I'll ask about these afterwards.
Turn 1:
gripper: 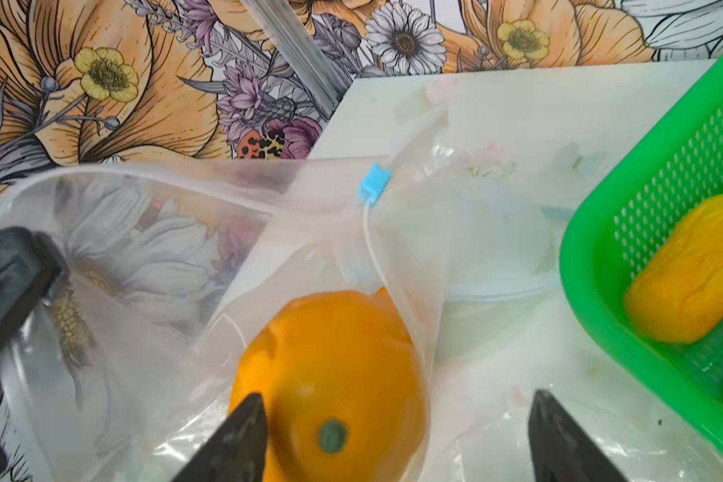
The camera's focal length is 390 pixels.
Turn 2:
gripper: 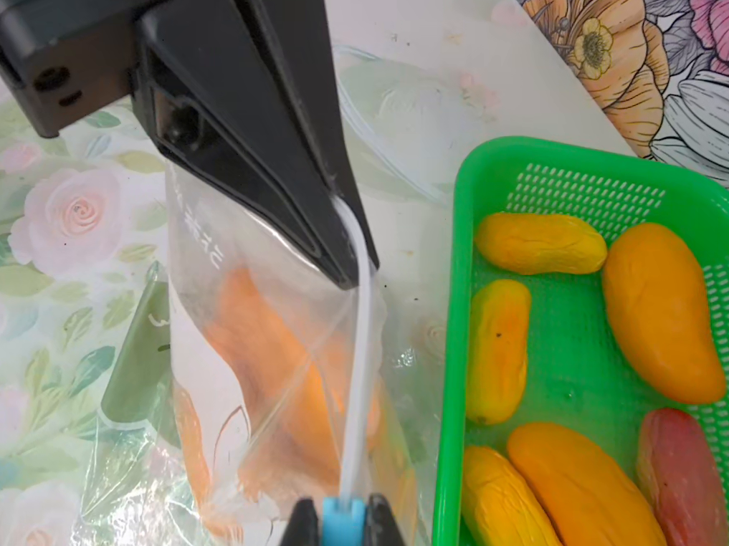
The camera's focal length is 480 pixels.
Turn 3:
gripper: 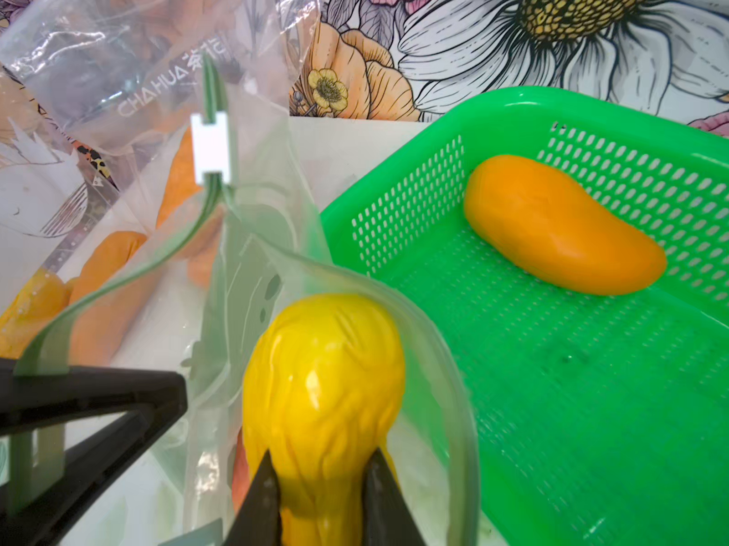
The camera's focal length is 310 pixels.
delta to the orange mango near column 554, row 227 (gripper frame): 172 mm to the right, 23 mm up and 161 mm forward
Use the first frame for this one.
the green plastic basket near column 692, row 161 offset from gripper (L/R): 214 mm to the right
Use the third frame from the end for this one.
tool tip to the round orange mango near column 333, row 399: 16 mm
